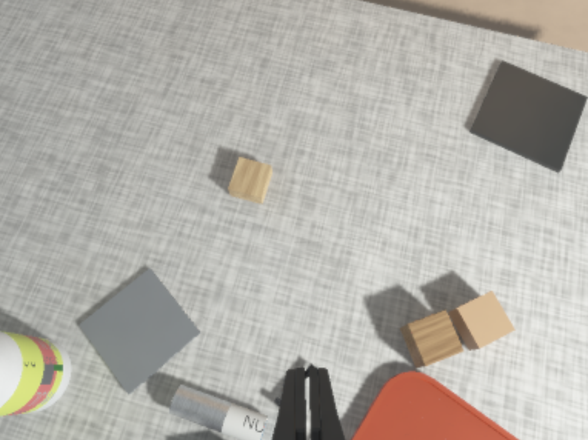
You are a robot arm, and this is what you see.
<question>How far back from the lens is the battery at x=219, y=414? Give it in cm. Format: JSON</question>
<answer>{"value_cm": 39.3}</answer>
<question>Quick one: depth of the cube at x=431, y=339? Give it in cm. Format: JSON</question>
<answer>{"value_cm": 39.7}</answer>
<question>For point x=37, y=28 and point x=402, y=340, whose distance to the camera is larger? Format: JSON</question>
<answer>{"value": "point x=37, y=28"}</answer>
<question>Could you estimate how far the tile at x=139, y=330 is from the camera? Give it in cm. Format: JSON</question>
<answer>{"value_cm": 42.6}</answer>
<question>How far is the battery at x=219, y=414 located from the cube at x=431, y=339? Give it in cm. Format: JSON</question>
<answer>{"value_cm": 16.5}</answer>
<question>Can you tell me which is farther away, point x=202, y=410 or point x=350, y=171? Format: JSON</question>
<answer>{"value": "point x=350, y=171"}</answer>
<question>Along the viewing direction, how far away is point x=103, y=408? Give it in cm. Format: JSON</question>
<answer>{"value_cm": 41.5}</answer>
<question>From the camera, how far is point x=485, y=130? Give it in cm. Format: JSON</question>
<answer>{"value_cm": 47.5}</answer>
